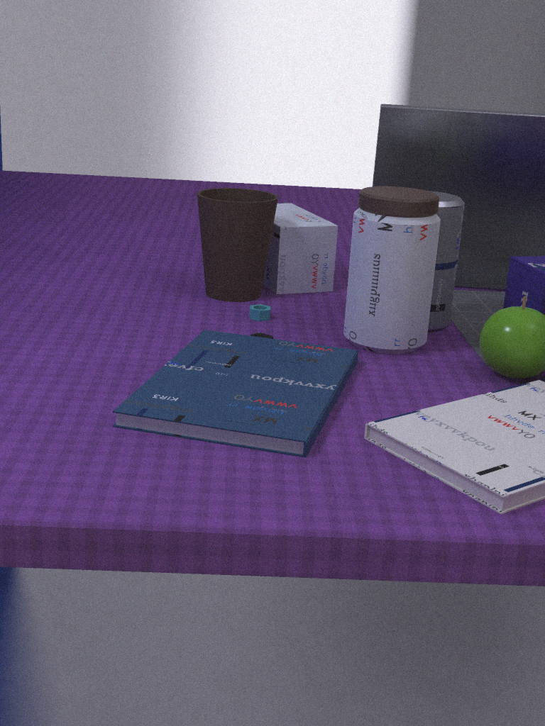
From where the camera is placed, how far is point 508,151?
0.961 meters

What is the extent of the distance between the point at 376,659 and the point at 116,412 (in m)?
1.106

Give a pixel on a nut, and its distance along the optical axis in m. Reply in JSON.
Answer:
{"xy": [260, 313], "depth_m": 0.888}

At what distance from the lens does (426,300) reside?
0.816 m

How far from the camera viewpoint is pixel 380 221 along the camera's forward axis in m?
0.784

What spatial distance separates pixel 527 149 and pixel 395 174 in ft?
0.437

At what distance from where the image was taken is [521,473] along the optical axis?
584 millimetres

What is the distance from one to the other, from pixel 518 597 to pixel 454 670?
0.918 feet

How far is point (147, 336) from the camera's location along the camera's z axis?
2.727 feet

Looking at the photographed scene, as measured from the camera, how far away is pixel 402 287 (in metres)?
0.797

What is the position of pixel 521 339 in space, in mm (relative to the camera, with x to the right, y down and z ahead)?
(195, -18, 748)

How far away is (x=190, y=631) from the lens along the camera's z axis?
5.411 feet

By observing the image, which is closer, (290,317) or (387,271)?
(387,271)

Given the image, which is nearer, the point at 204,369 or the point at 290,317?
the point at 204,369

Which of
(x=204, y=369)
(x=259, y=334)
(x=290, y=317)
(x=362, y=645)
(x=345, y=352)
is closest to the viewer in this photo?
(x=204, y=369)

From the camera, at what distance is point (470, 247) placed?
40.20 inches

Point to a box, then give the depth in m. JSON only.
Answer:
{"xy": [300, 252], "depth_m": 0.974}

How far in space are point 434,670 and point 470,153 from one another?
3.131 feet

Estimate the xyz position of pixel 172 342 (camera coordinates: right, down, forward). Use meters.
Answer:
(-0.086, -0.018, 0.820)
